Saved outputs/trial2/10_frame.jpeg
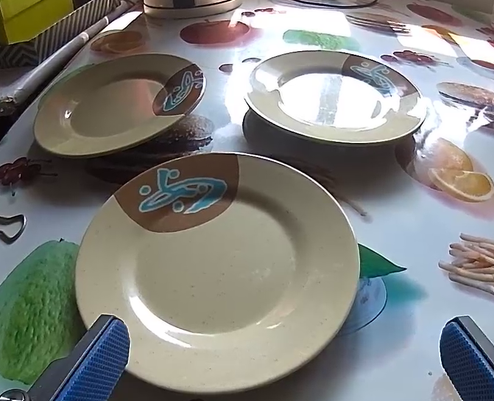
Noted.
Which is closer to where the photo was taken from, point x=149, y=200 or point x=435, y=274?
Point x=435, y=274 is closest.
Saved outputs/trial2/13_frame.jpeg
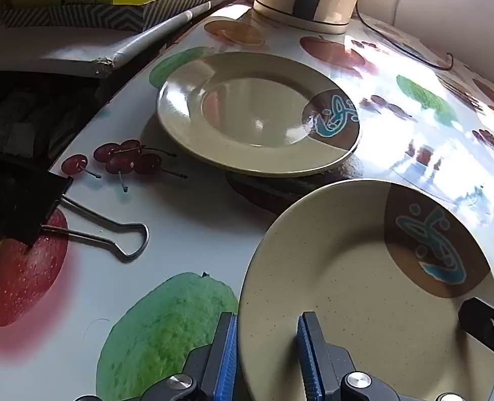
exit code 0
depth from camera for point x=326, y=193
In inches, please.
I'd say 5.6 inches.
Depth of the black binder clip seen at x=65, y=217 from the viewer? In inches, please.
Looks like 6.2 inches.
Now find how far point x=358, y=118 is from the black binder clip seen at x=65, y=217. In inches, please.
approx 8.2 inches
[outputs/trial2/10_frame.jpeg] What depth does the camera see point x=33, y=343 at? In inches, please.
It's about 6.4 inches away.
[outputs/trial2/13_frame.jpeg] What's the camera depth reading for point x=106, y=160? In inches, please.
7.3 inches, roughly.
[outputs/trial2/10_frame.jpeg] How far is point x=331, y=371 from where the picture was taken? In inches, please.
It's 6.0 inches away.
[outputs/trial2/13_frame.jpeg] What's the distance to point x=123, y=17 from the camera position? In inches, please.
11.8 inches from the camera.
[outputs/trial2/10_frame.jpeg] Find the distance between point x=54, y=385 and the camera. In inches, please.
I'd say 2.9 inches.
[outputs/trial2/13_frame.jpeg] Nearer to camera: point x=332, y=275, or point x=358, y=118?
Point x=332, y=275, by the look of it.
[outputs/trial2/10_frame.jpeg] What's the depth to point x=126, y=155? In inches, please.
Roughly 10.2 inches from the viewpoint.
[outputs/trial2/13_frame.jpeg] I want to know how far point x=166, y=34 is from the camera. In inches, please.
It's roughly 13.8 inches from the lens.
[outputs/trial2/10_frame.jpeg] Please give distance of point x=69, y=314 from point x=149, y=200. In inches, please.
That's roughly 3.2 inches.
